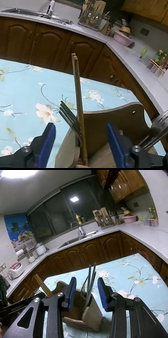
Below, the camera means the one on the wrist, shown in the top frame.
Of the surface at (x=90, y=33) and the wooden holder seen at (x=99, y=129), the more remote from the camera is the surface at (x=90, y=33).
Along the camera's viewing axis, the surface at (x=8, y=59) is 111.3 cm out.
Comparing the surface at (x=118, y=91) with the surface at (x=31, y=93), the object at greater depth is the surface at (x=118, y=91).
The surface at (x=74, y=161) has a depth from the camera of 11.0 cm.
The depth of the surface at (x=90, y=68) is 140.2 cm.
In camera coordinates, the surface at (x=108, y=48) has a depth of 117.6 cm.
